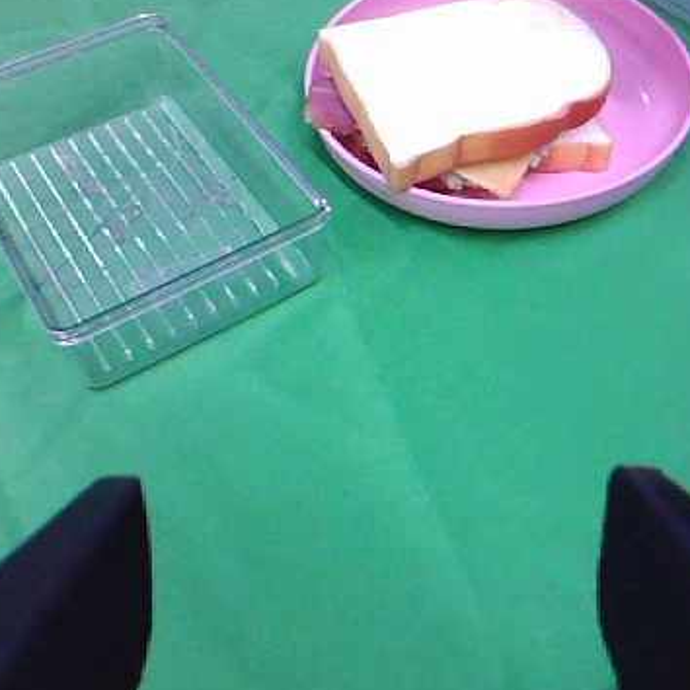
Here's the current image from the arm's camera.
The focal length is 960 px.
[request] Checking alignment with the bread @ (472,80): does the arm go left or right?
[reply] Right
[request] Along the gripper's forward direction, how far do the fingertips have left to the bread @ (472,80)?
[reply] 39.1 centimeters
